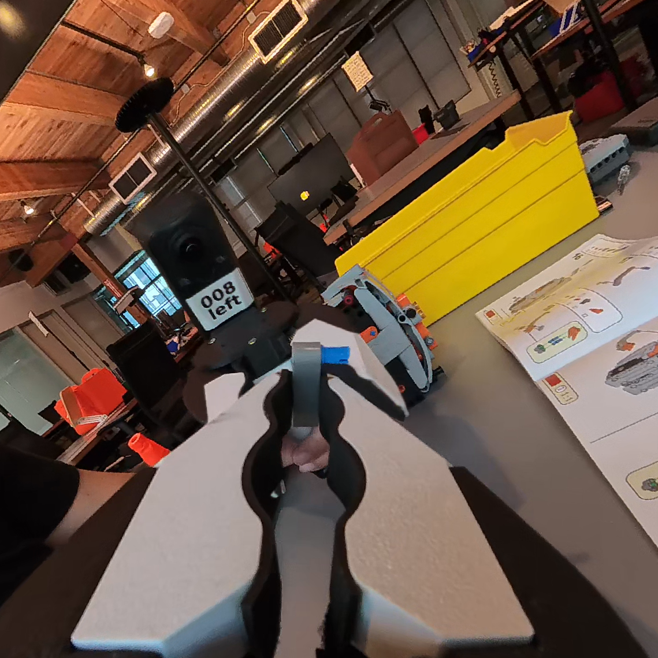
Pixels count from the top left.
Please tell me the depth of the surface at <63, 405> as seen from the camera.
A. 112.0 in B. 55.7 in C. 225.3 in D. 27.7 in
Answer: A
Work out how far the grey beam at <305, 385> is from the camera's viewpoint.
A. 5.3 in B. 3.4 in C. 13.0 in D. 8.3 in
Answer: A
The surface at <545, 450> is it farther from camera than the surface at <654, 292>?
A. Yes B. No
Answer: B
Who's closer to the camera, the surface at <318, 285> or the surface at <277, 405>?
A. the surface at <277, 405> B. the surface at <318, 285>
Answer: A
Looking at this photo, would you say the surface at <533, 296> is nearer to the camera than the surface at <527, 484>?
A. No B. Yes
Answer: A
